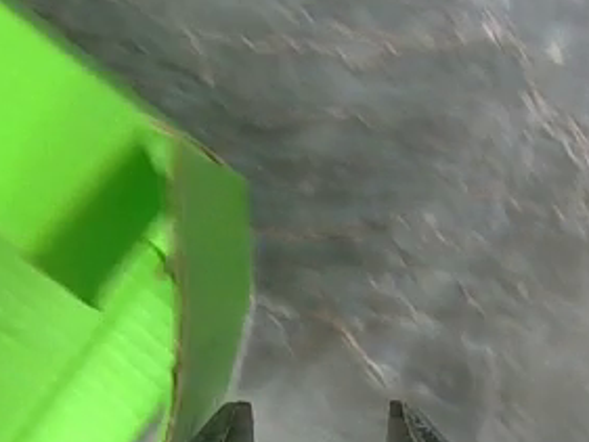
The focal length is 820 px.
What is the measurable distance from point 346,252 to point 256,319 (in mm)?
25

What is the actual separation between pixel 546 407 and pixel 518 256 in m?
0.035

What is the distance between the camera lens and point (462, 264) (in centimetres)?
18.0

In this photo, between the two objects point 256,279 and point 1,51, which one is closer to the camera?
point 1,51

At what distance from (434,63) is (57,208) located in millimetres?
102

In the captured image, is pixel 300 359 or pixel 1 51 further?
pixel 300 359

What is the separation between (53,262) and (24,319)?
0.290 ft

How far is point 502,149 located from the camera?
0.179 meters

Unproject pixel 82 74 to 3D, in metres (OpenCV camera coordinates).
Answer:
(-0.026, -0.018, 0.104)

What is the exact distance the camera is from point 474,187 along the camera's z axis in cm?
18.0

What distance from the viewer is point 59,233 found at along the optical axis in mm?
104

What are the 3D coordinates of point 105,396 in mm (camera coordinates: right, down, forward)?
(-43, 40, 186)

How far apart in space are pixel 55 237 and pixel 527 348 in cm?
11.5

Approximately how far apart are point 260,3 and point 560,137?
7.0 centimetres

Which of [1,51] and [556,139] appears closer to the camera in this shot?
[1,51]

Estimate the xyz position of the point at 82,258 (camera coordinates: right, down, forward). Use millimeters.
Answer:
(-28, 5, 112)

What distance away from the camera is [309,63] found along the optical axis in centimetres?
18.2

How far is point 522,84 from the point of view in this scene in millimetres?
178

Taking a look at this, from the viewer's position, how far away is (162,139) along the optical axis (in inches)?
4.32

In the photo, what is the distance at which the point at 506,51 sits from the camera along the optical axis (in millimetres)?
178

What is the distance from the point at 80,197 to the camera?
0.340 feet
